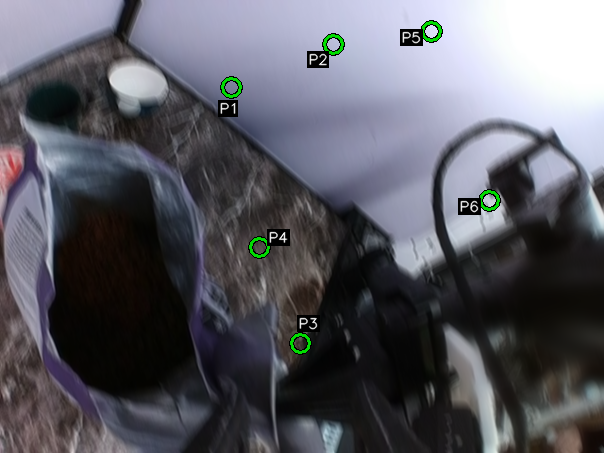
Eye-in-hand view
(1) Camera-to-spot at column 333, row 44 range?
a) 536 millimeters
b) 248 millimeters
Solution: a
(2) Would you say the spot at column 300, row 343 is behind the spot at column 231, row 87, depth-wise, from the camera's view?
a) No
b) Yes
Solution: a
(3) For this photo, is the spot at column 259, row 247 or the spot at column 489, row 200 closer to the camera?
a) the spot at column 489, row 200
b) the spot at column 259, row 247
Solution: a
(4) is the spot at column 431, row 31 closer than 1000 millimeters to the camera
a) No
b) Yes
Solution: b
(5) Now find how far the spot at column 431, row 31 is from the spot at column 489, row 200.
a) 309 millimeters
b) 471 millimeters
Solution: a
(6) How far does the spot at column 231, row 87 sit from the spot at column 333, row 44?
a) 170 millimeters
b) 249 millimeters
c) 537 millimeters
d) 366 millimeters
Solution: b
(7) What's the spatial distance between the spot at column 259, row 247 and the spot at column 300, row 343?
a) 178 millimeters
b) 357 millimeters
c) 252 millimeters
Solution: a
